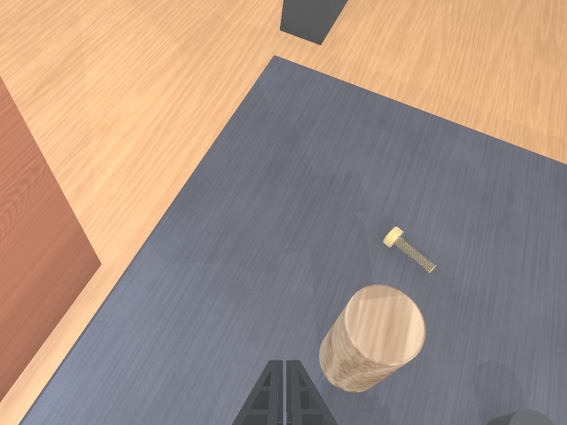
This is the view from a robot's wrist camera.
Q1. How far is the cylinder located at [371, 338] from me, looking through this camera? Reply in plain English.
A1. The z-distance from the camera to the cylinder located at [371, 338] is 15.9 centimetres.

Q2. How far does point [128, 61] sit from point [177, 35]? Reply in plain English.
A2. distance from point [177, 35] to point [128, 61] is roughly 18.2 centimetres

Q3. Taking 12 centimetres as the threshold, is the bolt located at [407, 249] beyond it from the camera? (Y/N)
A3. Y.

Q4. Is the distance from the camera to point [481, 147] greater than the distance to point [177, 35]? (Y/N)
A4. N.

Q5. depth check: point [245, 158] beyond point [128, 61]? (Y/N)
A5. N.

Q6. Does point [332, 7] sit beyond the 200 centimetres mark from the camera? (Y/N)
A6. N.

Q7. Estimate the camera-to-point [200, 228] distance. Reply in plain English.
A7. The camera sees point [200, 228] at a depth of 23.6 centimetres.

